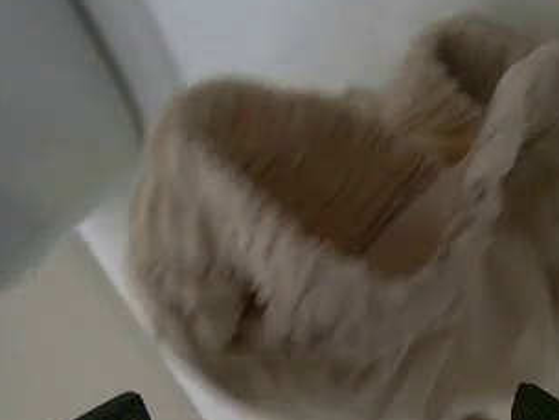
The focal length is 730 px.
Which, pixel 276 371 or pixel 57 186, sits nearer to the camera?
pixel 276 371

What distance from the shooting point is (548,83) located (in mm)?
145

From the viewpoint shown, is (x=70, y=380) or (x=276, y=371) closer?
(x=276, y=371)

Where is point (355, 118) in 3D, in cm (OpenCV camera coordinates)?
(1.7, -1.9, 15.9)

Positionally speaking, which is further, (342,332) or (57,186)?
(57,186)

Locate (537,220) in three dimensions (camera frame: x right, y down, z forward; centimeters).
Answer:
(6.1, 0.2, 16.6)

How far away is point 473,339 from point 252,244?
5.5 centimetres

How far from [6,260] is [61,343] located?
1.096ft

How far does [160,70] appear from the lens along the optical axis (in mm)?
344

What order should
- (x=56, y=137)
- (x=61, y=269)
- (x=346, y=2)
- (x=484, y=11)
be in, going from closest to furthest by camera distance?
(x=484, y=11)
(x=346, y=2)
(x=56, y=137)
(x=61, y=269)

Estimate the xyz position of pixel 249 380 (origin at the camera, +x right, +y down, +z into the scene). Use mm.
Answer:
(-6, 35, 148)

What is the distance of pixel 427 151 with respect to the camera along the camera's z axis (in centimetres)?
16.7

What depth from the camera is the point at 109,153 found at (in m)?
0.377

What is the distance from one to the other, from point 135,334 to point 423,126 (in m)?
0.573

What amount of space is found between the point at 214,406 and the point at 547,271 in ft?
1.843

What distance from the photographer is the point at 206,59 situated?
30.7 cm

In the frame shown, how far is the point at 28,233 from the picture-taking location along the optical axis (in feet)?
1.169

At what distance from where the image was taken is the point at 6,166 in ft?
1.100

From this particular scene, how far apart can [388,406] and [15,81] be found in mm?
249

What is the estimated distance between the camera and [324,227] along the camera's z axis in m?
0.154

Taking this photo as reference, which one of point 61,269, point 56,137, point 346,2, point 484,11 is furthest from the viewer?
point 61,269

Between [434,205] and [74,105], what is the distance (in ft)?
0.793

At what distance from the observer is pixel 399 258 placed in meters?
0.152
